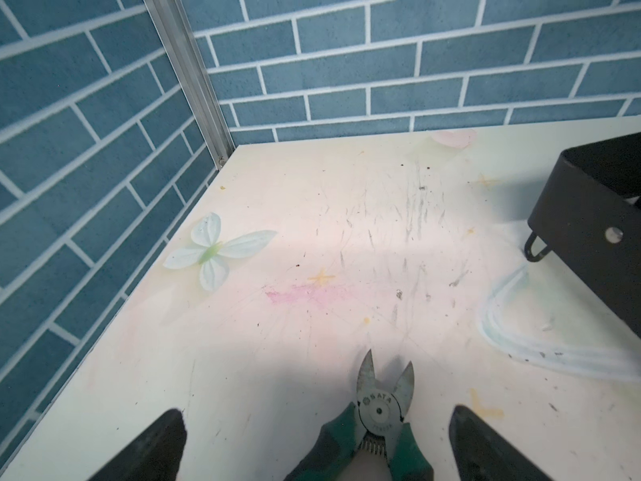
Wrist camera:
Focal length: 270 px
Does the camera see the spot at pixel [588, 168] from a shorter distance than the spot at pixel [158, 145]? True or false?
true
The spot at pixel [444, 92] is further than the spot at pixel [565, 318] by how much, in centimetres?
about 21 centimetres
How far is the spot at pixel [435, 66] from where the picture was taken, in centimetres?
about 37 centimetres
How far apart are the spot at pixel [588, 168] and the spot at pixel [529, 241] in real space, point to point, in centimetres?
about 5 centimetres
